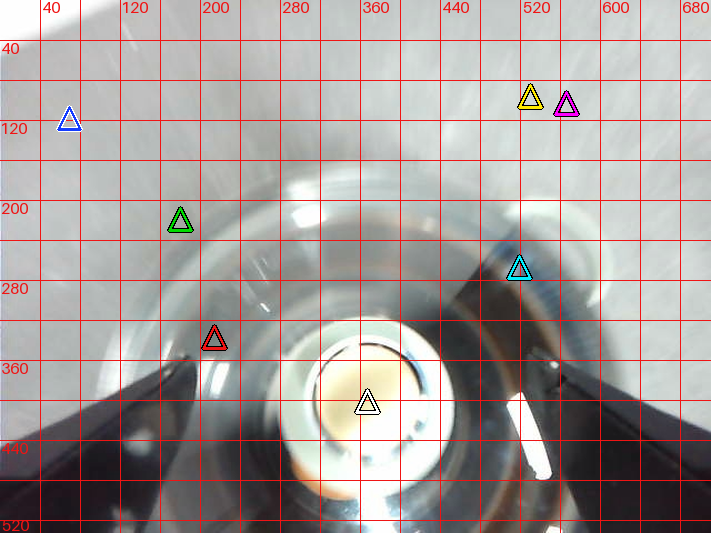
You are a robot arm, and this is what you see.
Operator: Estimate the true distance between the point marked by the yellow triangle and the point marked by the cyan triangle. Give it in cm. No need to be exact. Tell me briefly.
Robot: I'd say 25cm.
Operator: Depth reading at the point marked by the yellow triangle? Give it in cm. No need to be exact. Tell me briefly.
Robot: Looks like 45cm.
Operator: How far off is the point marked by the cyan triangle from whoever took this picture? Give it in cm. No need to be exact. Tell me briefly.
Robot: The camera is 26cm from the point marked by the cyan triangle.
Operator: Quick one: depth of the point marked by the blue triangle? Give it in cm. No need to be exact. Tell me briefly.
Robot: Looks like 44cm.
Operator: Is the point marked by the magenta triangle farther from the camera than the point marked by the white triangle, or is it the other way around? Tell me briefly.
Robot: the point marked by the magenta triangle
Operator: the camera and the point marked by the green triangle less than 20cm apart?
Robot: no
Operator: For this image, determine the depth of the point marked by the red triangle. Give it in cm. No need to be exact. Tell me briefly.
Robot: The point marked by the red triangle sits about 28cm away.
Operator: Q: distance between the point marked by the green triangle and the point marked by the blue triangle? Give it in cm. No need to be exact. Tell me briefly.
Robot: 14cm or so.
